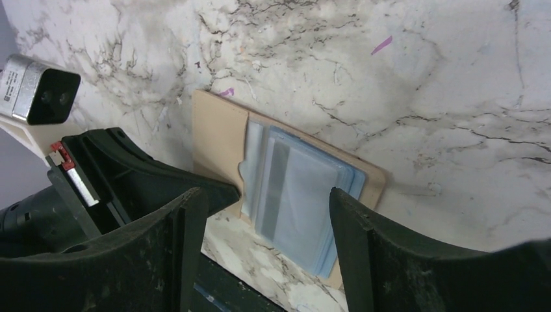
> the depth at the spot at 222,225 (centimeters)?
approx. 28.0 centimeters
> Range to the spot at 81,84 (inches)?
approx. 15.1 inches
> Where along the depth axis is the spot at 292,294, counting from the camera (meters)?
approx. 0.246 meters
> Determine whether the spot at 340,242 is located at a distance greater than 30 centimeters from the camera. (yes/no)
no
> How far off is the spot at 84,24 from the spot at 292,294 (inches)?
approx. 14.5 inches
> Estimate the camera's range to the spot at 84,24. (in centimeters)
approx. 32.1 centimeters
